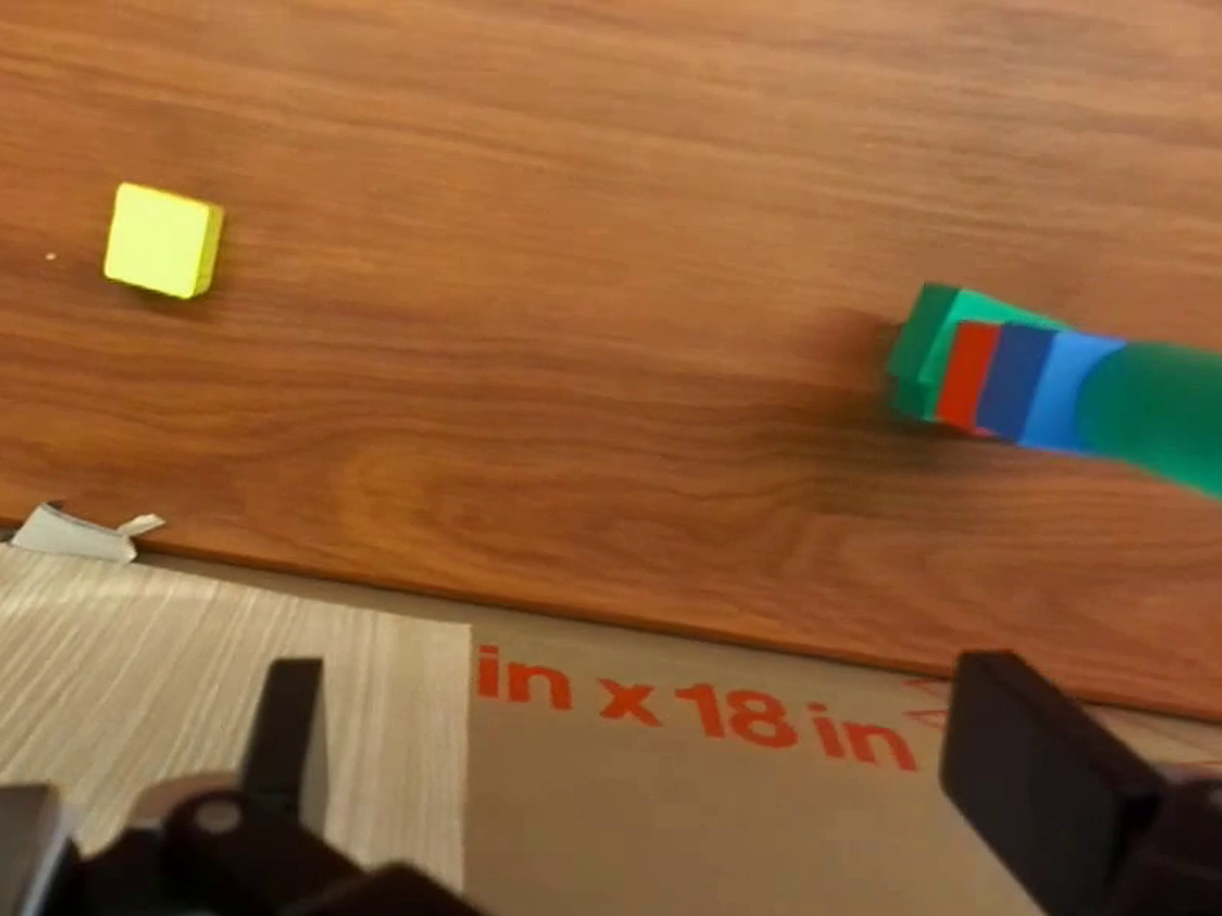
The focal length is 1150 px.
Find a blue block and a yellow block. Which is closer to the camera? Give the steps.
Blue block: pixel (1080, 350), depth ≈ 28.0 cm
Yellow block: pixel (167, 225), depth ≈ 37.4 cm
Comparison: 28.0 < 37.4
Closer to the camera: blue block
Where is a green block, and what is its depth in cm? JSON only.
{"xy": [946, 303], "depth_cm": 34.4}
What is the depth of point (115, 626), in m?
0.401
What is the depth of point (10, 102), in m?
0.385
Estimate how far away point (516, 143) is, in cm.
38.5
